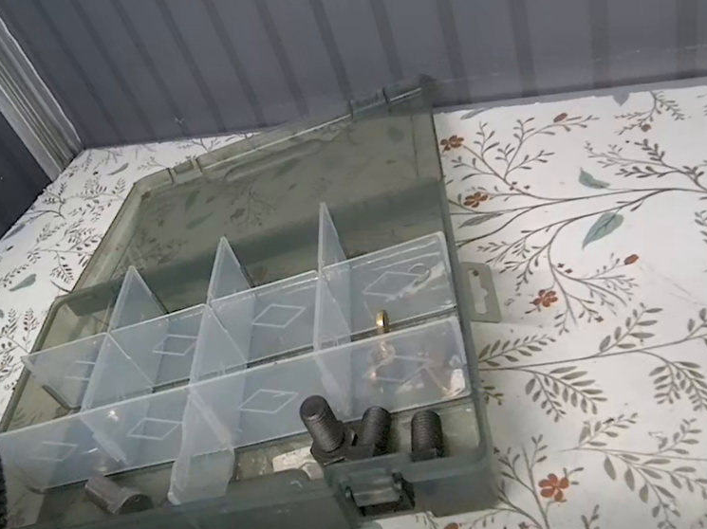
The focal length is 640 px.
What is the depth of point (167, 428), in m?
0.366
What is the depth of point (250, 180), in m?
0.589
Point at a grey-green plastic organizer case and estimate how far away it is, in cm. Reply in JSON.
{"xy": [353, 296], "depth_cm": 36.4}
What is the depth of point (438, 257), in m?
0.347
